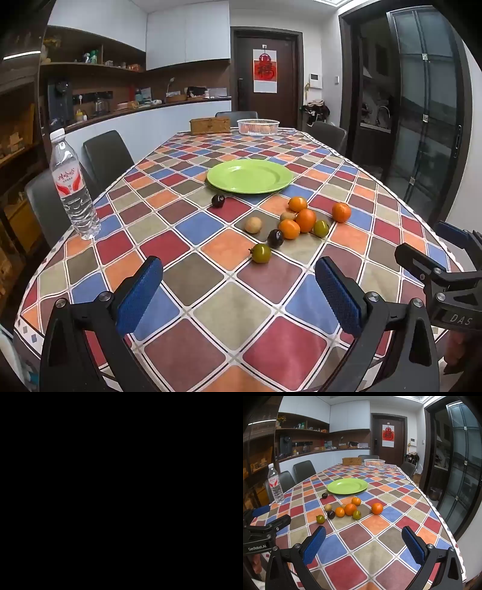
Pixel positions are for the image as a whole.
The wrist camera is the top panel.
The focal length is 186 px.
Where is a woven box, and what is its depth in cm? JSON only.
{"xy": [210, 125], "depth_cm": 107.6}
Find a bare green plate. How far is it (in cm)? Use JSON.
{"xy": [249, 175], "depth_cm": 49.5}
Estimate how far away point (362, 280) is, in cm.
20.6
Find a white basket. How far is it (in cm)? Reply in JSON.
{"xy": [258, 126], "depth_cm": 100.4}
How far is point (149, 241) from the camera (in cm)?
28.7
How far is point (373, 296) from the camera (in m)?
0.061
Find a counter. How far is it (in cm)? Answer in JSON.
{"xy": [150, 117], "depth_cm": 167.6}
